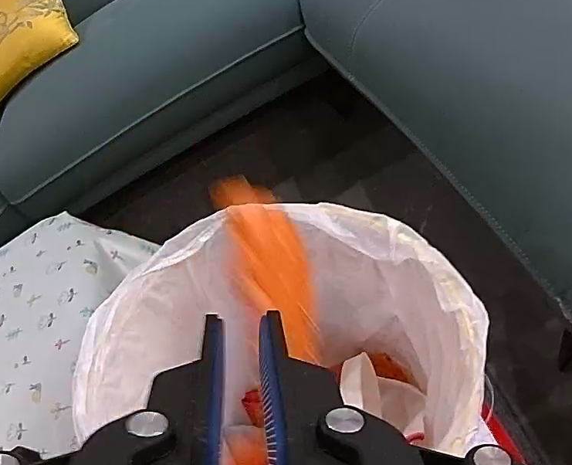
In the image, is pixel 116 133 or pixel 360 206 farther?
pixel 360 206

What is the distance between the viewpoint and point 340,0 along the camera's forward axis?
2.247ft

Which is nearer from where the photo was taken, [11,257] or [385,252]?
[385,252]

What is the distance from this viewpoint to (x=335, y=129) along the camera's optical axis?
1098 mm

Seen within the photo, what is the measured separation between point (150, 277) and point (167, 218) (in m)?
0.791

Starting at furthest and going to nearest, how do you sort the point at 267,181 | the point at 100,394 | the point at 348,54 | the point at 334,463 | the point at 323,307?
the point at 267,181 → the point at 348,54 → the point at 323,307 → the point at 100,394 → the point at 334,463

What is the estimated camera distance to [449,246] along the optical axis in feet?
2.692

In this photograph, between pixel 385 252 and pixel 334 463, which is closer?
pixel 334 463

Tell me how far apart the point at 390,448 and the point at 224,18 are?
2.822 ft

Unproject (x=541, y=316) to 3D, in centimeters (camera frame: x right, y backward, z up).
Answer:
(41.2, -68.5, -13.6)

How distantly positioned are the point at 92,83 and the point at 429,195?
67.6 centimetres

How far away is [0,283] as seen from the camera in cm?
45.9

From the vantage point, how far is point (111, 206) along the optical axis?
117.9 cm

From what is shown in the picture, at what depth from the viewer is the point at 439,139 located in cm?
52.1

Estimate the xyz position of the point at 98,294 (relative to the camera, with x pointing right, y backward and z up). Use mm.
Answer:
(-167, -404, -57)

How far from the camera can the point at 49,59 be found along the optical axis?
0.901 metres

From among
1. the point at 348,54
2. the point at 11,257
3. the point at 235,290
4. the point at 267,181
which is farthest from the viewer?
the point at 267,181

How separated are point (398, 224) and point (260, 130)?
0.924 meters

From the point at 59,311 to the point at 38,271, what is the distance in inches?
3.07

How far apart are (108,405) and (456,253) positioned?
66.8cm

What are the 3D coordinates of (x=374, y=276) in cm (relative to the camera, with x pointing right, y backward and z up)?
(6.4, -34.4, -3.2)

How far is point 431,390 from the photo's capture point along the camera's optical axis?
34.0 centimetres

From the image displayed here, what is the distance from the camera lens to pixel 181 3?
85.4 cm
